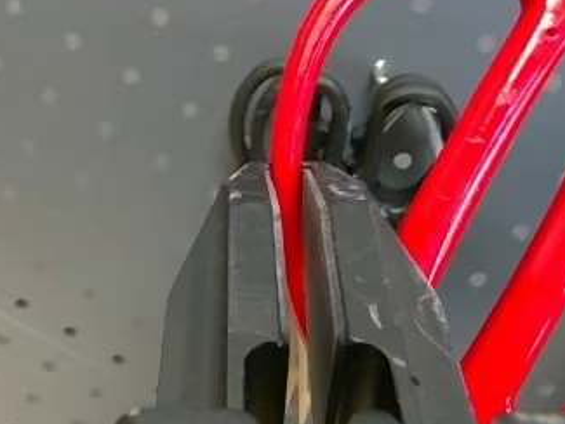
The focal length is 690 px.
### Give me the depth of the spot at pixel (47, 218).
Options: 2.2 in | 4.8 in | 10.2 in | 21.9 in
10.2 in

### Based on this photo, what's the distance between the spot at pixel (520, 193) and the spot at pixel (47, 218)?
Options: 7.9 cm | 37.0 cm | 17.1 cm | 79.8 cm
17.1 cm

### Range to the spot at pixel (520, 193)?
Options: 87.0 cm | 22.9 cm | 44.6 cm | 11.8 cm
22.9 cm

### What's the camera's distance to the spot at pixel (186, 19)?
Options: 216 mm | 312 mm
216 mm

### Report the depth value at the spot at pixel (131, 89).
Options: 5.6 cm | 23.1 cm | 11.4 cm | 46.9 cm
23.1 cm

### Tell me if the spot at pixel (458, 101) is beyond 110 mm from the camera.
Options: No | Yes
Yes

